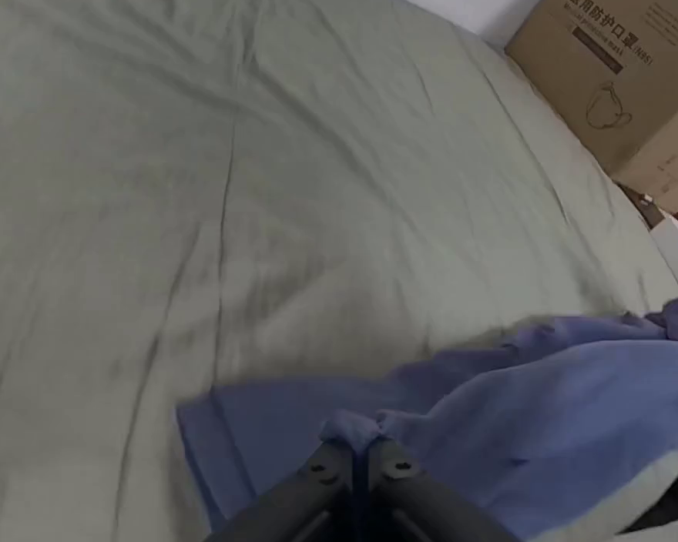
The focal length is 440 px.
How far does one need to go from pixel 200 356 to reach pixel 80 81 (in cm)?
27.0

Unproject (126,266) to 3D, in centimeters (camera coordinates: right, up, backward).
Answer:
(-12.8, 0.2, -24.5)

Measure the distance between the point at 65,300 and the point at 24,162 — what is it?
11.8 centimetres

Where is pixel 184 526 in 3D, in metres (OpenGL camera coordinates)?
(-0.073, -0.119, -0.175)

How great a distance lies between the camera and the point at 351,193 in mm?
383

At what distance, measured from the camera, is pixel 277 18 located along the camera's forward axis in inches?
21.91

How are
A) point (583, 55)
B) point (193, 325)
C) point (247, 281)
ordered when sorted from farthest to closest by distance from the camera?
point (583, 55)
point (247, 281)
point (193, 325)

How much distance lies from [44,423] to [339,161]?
1.066 feet

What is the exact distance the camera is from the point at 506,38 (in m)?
1.204

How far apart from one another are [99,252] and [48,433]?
113mm

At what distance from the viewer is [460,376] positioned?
292 millimetres

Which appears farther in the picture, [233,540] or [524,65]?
[524,65]

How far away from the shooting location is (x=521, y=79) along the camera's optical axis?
1.055 metres

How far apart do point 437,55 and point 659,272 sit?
623 millimetres

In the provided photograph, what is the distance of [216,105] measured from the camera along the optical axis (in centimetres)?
37.4

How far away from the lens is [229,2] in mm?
529

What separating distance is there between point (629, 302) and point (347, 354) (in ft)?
1.640

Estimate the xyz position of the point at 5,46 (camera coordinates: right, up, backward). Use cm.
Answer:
(-31.6, 20.8, -29.9)

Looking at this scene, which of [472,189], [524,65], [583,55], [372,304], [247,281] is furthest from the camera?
[524,65]

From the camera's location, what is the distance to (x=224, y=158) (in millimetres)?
337

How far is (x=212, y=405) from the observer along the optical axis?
21.9 centimetres

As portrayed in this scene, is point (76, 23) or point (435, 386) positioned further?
point (76, 23)
